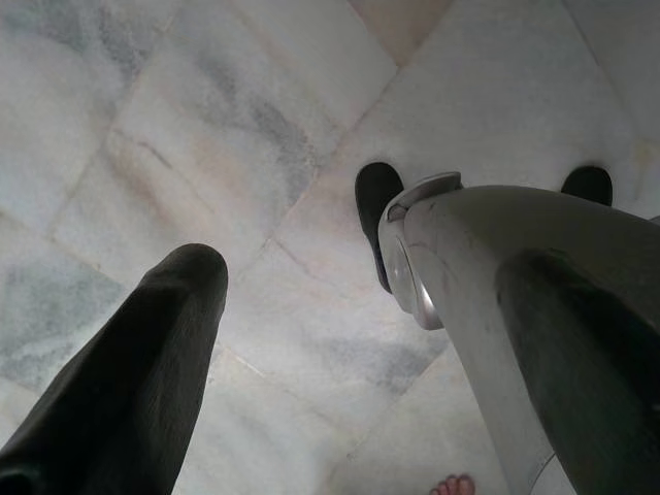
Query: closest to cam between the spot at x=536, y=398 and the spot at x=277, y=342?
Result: The spot at x=536, y=398.
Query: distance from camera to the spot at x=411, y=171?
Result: 57.3 centimeters.
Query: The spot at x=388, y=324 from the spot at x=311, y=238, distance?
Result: 17.0 centimeters.
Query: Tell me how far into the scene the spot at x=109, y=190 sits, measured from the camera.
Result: 59.1 centimeters.
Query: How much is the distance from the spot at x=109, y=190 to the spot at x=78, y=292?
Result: 16.6 centimeters.
